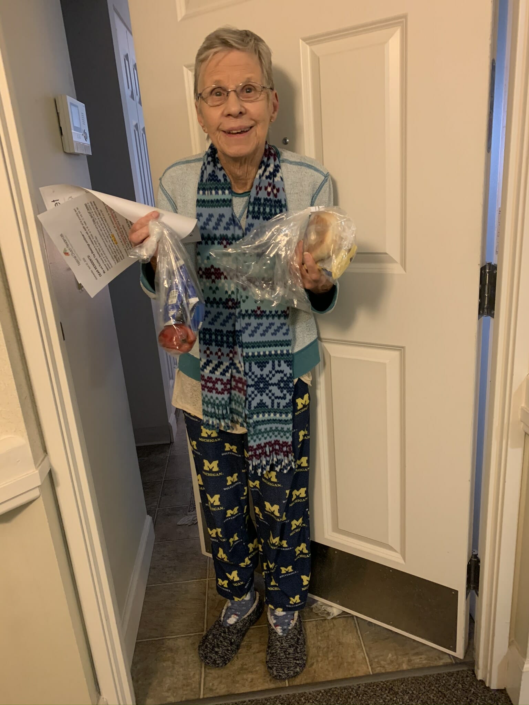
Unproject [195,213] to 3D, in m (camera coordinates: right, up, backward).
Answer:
(-0.15, 0.31, -1.09)

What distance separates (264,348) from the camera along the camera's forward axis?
3.57 feet

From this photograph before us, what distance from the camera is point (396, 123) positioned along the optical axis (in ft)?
3.40

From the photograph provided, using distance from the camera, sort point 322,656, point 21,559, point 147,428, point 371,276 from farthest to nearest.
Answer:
point 147,428, point 322,656, point 371,276, point 21,559

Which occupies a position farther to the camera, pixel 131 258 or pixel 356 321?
pixel 356 321

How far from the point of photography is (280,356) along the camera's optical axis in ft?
3.61

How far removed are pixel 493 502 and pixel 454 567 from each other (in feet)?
0.74

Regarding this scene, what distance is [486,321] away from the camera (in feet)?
3.67

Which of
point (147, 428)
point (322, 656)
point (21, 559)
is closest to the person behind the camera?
point (21, 559)

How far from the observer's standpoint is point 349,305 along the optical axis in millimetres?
1196

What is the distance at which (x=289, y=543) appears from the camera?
130 centimetres

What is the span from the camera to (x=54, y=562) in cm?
98

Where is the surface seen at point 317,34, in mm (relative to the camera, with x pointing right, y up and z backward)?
(114, 683, -1057)

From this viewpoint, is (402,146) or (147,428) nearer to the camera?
(402,146)

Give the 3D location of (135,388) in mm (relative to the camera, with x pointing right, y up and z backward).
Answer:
(-683, -190, -2598)

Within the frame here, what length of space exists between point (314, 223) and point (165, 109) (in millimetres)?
600

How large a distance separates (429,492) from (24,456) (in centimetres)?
93

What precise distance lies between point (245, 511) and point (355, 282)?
680 mm

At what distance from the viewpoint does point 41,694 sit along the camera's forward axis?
1.05 metres

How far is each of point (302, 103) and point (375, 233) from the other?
0.34 meters

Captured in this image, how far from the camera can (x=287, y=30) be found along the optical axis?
1081mm

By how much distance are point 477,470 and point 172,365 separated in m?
2.03
